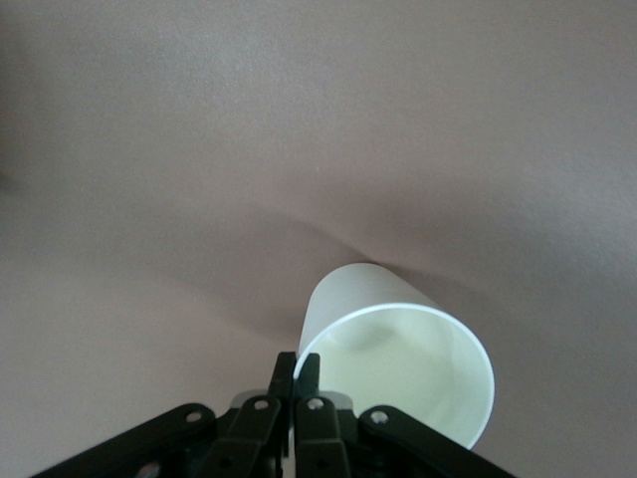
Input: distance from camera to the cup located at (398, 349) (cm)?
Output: It's about 21.3 cm away.
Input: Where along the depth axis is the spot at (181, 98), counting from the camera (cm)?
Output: It's 21.2 cm away.
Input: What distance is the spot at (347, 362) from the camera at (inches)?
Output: The spot at (347, 362) sits about 8.5 in away.
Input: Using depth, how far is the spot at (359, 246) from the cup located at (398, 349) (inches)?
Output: The distance is about 2.4 in.
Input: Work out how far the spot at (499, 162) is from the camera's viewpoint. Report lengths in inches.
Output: It's roughly 8.0 in from the lens.
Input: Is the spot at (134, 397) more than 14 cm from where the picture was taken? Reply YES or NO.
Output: YES
